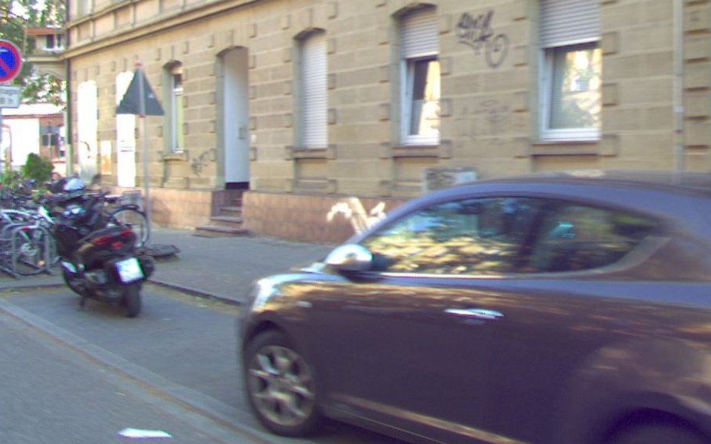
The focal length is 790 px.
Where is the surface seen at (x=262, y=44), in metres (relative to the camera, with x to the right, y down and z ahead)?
(-1.76, -3.31, 15.16)

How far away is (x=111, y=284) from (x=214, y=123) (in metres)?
9.12

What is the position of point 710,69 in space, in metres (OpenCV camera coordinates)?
(3.63, -1.52, 7.67)

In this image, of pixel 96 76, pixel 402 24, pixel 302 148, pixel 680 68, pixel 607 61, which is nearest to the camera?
pixel 680 68

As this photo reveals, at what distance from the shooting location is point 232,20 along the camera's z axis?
16100 millimetres

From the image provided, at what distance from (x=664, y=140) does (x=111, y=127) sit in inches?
649

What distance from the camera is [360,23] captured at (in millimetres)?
12661

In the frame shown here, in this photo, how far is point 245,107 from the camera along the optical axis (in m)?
17.4

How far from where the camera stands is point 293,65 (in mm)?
14429

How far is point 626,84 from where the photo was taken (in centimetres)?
872

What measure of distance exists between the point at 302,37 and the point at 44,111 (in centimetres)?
4520

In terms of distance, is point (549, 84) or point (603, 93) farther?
point (549, 84)

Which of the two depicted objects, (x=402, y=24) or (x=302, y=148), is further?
(x=302, y=148)

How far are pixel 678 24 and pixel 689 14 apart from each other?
0.98 ft

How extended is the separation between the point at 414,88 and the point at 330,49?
1874 millimetres

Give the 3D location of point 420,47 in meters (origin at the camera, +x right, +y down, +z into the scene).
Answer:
(1.00, -2.59, 11.84)

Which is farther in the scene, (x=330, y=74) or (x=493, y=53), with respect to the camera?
(x=330, y=74)

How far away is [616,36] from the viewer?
344 inches

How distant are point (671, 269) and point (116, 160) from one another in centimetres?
1919

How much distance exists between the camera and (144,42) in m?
19.6

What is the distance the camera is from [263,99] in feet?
50.1

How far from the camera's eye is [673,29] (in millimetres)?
8177

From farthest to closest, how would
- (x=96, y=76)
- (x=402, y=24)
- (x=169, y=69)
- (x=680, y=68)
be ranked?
(x=96, y=76)
(x=169, y=69)
(x=402, y=24)
(x=680, y=68)
